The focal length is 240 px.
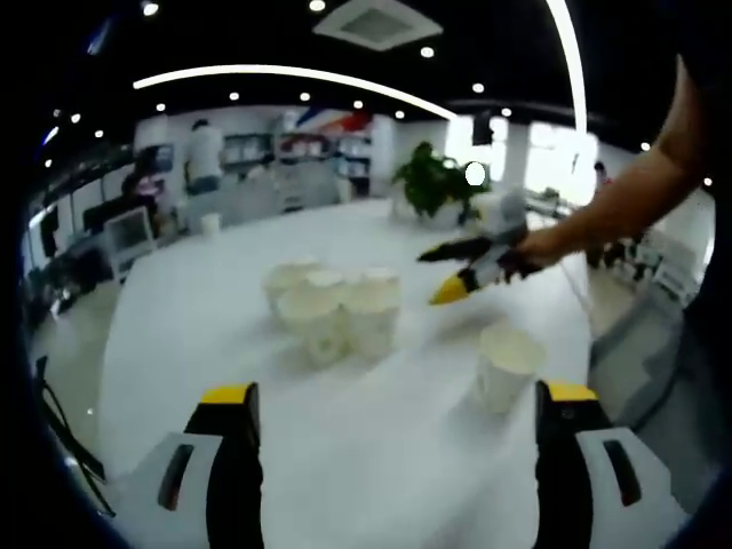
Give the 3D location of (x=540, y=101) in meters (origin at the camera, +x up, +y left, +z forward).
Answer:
(3.191, -2.678, 2.802)

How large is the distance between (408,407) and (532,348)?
144 millimetres

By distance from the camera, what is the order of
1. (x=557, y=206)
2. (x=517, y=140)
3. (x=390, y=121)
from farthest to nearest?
(x=390, y=121) > (x=517, y=140) > (x=557, y=206)

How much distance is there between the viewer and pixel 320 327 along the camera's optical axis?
0.808ft

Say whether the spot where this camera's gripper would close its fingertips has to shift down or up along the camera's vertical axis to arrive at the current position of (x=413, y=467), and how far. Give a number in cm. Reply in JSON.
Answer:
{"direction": "down", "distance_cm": 11.9}

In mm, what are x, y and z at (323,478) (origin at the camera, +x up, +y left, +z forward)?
(-174, 59, 156)

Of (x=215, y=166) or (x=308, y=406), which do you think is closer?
(x=308, y=406)

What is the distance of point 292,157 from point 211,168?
125.12 inches

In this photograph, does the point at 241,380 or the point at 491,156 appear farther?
the point at 491,156

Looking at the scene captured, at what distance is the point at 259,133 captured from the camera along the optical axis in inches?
143.88

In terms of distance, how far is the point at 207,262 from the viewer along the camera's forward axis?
21.41 inches

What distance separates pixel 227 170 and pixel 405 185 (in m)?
4.360

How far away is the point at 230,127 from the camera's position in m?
3.173

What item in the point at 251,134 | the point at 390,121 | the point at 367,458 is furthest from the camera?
the point at 390,121

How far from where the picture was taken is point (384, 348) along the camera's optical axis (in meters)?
0.298

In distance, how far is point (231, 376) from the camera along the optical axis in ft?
0.794

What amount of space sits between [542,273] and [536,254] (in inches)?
13.54

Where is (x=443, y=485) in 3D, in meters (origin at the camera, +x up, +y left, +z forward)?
(-0.180, -0.047, 0.154)

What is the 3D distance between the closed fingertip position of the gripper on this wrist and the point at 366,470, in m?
0.128

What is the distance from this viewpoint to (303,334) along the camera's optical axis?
0.245 metres

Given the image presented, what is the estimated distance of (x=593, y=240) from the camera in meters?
0.274

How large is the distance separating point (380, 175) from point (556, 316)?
6.024 meters

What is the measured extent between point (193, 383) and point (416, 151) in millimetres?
926

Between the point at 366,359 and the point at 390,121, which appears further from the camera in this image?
the point at 390,121

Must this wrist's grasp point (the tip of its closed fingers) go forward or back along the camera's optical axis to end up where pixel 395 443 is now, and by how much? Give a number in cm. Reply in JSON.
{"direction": "forward", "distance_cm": 7.2}

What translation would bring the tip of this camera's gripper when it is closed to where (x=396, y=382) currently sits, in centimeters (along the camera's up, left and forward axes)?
(-6.9, -1.0, 14.3)

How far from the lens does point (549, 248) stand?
0.298 m
